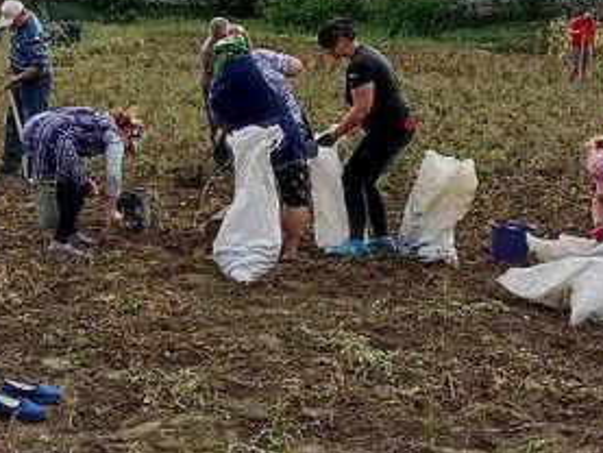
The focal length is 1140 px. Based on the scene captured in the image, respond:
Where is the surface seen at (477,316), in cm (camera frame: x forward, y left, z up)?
(555, -84, -43)

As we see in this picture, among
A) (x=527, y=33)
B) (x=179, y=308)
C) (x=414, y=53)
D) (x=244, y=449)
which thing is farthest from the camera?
(x=527, y=33)

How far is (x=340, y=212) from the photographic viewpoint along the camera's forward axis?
6.67 metres

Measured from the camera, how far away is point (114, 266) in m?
6.27

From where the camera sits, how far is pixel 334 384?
180 inches

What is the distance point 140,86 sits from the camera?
49.1 feet

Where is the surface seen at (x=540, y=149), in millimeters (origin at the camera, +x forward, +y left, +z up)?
(10637, -2206, 717)

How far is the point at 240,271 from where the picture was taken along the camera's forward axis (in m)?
6.06

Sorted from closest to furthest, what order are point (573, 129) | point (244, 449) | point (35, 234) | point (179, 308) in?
1. point (244, 449)
2. point (179, 308)
3. point (35, 234)
4. point (573, 129)

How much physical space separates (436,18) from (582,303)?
2816 cm

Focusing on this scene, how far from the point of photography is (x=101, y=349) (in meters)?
4.96

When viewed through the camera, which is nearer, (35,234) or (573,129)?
(35,234)

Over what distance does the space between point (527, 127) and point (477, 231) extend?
4.79 meters

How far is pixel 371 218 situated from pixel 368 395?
2.33 m

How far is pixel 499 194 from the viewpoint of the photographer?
871cm

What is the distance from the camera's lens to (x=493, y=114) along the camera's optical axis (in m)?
12.9

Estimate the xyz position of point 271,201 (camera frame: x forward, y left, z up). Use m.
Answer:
(6.12, 0.16, 0.13)

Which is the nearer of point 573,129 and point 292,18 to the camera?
point 573,129

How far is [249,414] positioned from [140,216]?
290 centimetres

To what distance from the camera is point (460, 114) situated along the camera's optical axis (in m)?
12.9

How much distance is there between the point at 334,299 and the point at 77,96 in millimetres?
8750

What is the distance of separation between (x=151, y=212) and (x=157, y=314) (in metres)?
1.94

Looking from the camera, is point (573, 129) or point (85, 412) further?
point (573, 129)
